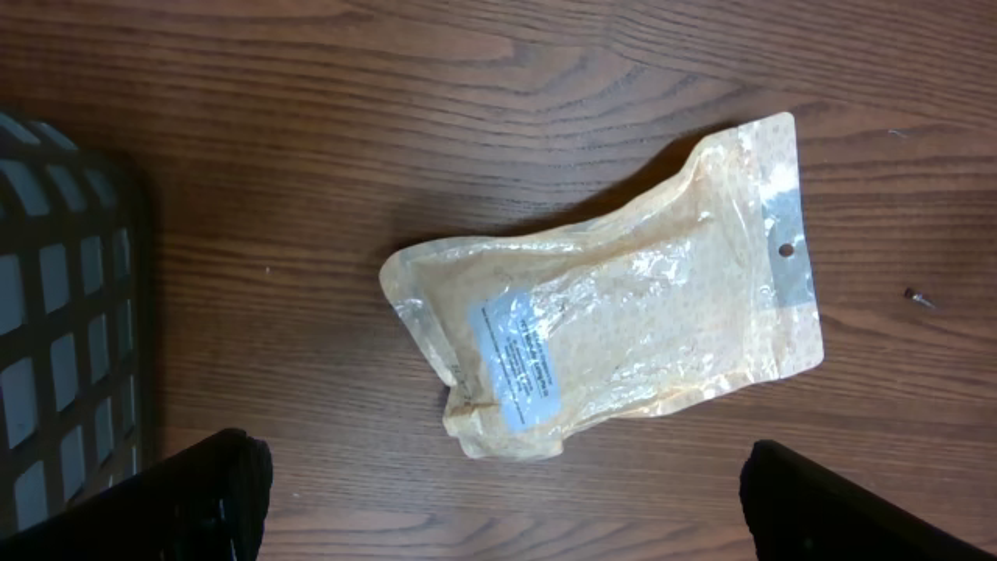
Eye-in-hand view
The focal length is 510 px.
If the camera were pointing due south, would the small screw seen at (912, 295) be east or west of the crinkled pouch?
West
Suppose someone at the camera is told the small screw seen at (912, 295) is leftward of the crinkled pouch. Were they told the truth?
No
